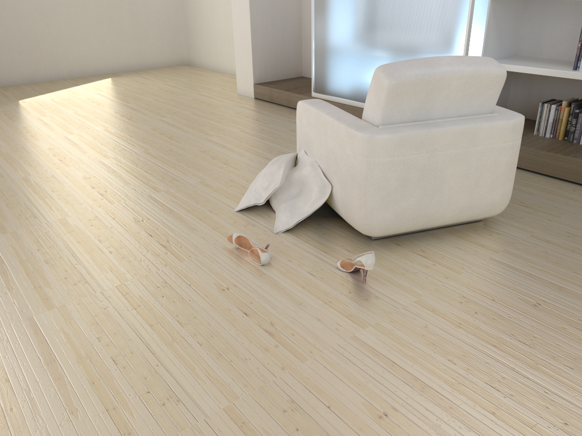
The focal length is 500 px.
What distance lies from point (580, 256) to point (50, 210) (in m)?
2.83

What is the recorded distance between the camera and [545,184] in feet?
10.4

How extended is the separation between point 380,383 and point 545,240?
4.48 feet

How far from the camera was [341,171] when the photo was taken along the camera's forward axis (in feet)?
8.07

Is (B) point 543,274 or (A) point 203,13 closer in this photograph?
(B) point 543,274

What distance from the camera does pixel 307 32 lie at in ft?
18.9

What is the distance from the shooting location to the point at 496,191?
8.26 feet

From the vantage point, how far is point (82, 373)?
5.61ft

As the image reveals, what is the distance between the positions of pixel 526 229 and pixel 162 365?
1.94m

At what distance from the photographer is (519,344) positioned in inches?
70.6

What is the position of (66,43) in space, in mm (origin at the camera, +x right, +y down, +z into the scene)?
(-3151, -2456, 7084)

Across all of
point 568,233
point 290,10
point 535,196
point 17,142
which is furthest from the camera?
point 290,10

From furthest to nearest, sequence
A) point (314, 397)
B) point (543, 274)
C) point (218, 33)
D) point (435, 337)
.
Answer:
point (218, 33), point (543, 274), point (435, 337), point (314, 397)

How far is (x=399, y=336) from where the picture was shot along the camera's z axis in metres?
1.85

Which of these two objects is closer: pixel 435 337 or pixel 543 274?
pixel 435 337

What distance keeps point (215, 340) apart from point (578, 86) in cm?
328

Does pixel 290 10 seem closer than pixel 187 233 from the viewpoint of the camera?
No

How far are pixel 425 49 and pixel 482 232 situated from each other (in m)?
1.79

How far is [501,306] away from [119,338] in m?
1.48

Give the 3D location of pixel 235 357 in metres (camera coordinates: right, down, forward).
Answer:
(-0.20, 0.49, 1.77)

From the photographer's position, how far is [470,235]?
257 cm

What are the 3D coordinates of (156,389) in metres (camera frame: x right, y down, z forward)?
(-0.44, 0.56, 1.63)

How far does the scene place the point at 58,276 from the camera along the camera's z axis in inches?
89.8
